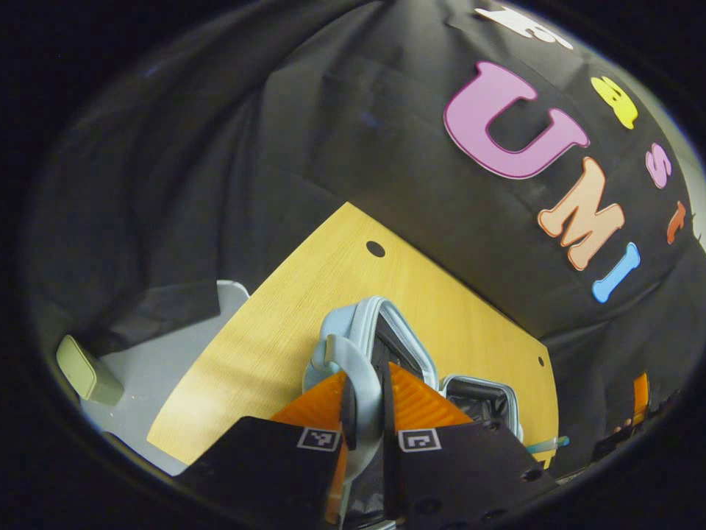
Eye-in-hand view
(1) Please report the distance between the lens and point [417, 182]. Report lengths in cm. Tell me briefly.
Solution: Somewhere near 55 cm.
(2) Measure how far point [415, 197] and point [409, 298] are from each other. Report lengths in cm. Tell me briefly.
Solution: Close to 30 cm.
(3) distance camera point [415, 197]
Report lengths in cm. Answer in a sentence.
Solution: It's 58 cm away.
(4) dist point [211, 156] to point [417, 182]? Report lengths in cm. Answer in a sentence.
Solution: The distance is about 56 cm.
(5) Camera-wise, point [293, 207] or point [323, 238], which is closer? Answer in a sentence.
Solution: That would be point [323, 238].
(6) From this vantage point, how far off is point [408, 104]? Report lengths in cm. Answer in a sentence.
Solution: It's roughly 42 cm from the lens.
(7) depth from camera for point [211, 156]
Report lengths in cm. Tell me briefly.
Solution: Depth: 48 cm.
